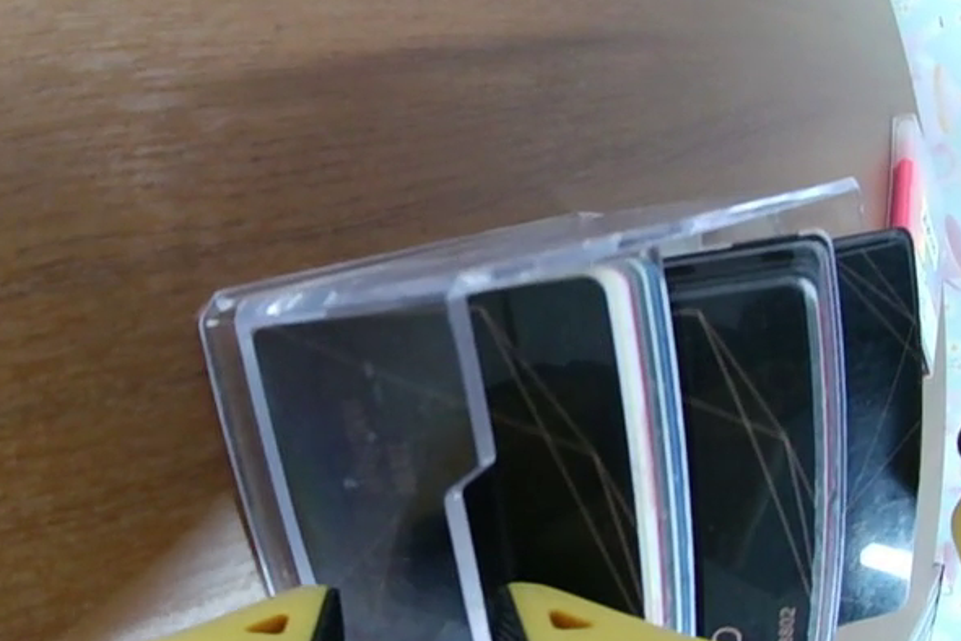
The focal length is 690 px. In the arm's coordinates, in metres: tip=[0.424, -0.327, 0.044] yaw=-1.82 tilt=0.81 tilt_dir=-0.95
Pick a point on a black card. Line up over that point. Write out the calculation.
Black card: pixel (875, 264)
Spot straight below the gripper: (435, 593)
Error right in the picture ≈ 0.077 m
Error up in the picture ≈ 0.051 m
Picture right, in the arm's axes = (cos(yaw), sin(yaw)) = (cos(-1.82), sin(-1.82)) = (-0.247, -0.969)
Picture up, in the arm's axes = (-sin(yaw), cos(yaw)) = (0.969, -0.247)
Move = error right × picture right + error up × picture up = 0.077 × (-0.247, -0.969) + 0.051 × (0.969, -0.247) = (0.030, -0.087) m
New position = tip + move = (0.424, -0.327) + (0.030, -0.087) = (0.454, -0.414) m
Distance to move = √(0.030² + (-0.087)²) = 0.092 m
Lined up already (within 0.02 m)? 0.092 ≥ 0.02, so no
